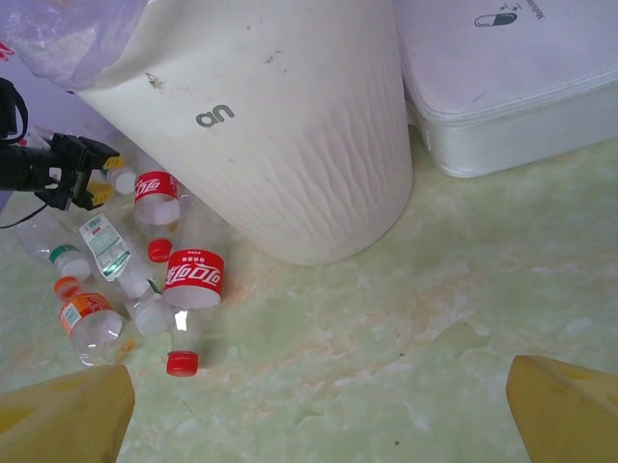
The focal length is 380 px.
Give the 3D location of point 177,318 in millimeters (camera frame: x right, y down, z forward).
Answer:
(-140, 90, 390)

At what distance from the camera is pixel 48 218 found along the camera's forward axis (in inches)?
23.15

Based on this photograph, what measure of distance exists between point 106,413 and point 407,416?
28.4 cm

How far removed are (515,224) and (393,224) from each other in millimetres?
118

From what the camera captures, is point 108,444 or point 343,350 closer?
point 108,444

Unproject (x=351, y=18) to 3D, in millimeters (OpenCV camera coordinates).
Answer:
(23, -121, 211)

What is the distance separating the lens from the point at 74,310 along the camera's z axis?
43.2 centimetres

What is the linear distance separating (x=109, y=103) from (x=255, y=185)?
10.8cm

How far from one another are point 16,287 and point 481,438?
26.68 inches

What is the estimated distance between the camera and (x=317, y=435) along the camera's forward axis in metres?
0.328

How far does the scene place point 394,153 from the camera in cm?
33.1

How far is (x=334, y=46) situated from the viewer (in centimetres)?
21.4

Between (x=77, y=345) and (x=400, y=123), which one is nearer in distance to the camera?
(x=400, y=123)

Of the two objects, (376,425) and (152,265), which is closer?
(376,425)

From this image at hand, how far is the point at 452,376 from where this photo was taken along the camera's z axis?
31.5 cm

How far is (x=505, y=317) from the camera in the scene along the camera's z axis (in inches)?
12.75

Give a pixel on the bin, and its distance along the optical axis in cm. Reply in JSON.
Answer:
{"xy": [290, 125], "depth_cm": 23.7}

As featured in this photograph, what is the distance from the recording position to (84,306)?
43.5 centimetres
